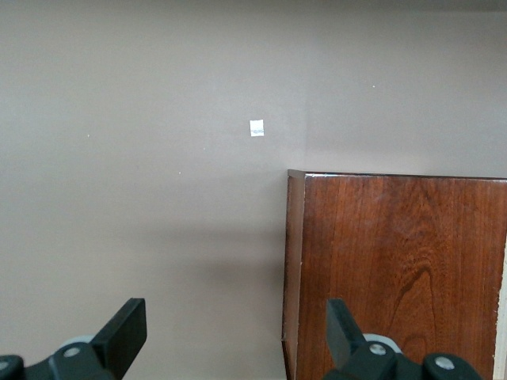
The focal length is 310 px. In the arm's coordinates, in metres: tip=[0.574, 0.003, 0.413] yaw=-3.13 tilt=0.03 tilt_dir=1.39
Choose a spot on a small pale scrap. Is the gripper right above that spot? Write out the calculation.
Small pale scrap: at (256, 124)
Going straight down, the gripper lands at: (251, 201)
Gap right in the image ~ 0.012 m
Gap up in the image ~ 0.143 m
Image right, in the arm's axes = (cos(yaw), sin(yaw)) = (cos(-3.13), sin(-3.13)) = (-1.000, -0.012)
Image up, in the arm's axes = (-sin(yaw), cos(yaw)) = (0.012, -1.000)
Move = gap right * image right + gap up * image up = 0.012 * (-1.000, -0.012) + 0.143 * (0.012, -1.000) = (-0.010, -0.143) m
New position = tip + move = (0.574, 0.003) + (-0.010, -0.143) = (0.564, -0.140) m
Length of the move = sqrt((-0.010)**2 + (-0.143)**2) = 0.143 m
Lined up (within 0.02 m)? 0.143 >= 0.02, so no
